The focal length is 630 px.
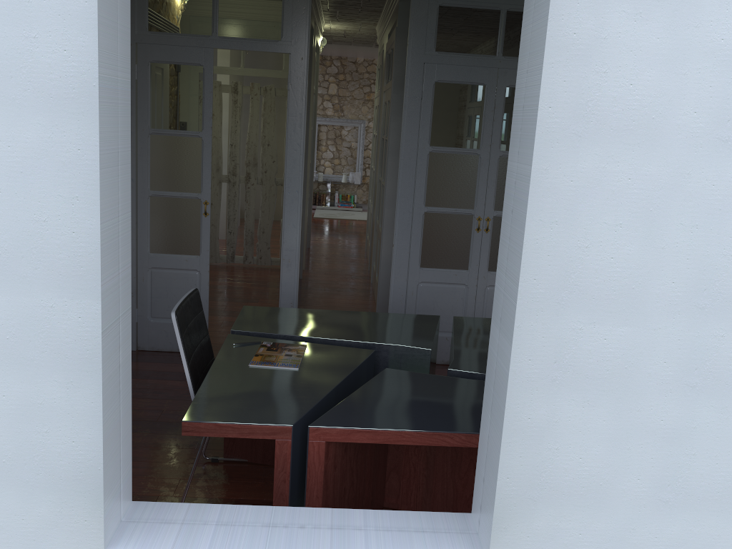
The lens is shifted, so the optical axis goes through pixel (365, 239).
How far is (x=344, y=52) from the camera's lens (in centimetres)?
1166

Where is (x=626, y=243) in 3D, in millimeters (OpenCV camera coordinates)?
(684, 11, 1663)

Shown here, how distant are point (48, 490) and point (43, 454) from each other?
0.11m

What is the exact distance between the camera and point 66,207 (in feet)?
5.22

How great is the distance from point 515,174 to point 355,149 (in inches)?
448

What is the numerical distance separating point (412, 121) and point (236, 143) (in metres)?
3.34

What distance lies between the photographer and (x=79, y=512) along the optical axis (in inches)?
68.7

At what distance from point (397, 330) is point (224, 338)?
2079mm

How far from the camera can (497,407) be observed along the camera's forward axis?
1.58 m

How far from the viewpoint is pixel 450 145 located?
4.48 metres

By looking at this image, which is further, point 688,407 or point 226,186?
point 226,186

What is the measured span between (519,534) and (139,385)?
2949mm

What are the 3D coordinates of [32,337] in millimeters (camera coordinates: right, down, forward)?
(-870, 255, 1651)

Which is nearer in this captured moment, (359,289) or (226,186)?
(359,289)

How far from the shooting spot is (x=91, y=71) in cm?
154

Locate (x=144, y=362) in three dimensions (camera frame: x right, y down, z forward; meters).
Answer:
(-1.56, 0.87, 4.44)

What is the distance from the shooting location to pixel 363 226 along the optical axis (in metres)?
10.9

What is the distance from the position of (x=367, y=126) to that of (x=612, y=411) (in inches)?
446

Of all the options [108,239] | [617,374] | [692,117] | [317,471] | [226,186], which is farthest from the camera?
[226,186]

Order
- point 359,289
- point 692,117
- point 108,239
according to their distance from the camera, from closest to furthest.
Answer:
point 108,239, point 692,117, point 359,289

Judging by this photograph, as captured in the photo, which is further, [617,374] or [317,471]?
[317,471]

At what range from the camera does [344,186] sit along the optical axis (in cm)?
1292

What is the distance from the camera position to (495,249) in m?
4.63
